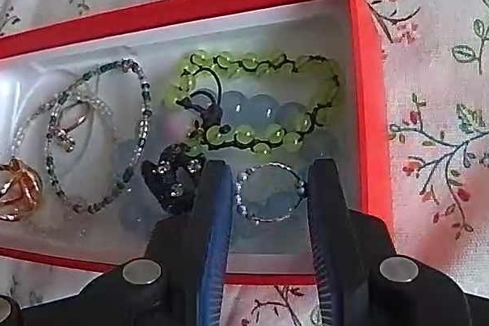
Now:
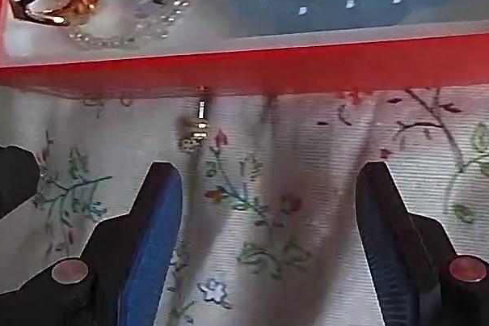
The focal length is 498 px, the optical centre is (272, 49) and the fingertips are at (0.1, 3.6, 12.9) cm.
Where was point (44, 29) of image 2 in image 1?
[2, 221]
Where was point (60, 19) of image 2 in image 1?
[12, 216]
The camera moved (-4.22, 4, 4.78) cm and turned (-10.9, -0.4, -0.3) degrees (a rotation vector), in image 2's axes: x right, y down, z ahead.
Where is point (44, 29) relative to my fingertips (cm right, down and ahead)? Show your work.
Match in image 1: (2, 221)
Lens distortion: too large to triangulate
Depth by eye ≈ 15.0 cm
Right of the camera ≈ -7.4 cm
Down from the camera ≈ -0.7 cm
Offset = (right, down, depth) - fingertips = (-7.4, -0.7, 15.0) - (0.1, 3.6, 12.9) = (-7.5, -4.3, 2.1) cm
Between the fingers? no
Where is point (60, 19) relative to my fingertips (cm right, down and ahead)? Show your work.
Match in image 1: (12, 216)
Lens distortion: too large to triangulate
Depth by eye ≈ 13.9 cm
Right of the camera ≈ -6.3 cm
Down from the camera ≈ -0.9 cm
Offset = (right, down, depth) - fingertips = (-6.3, -0.9, 13.9) - (0.1, 3.6, 12.9) = (-6.4, -4.5, 1.0) cm
Between the fingers? no
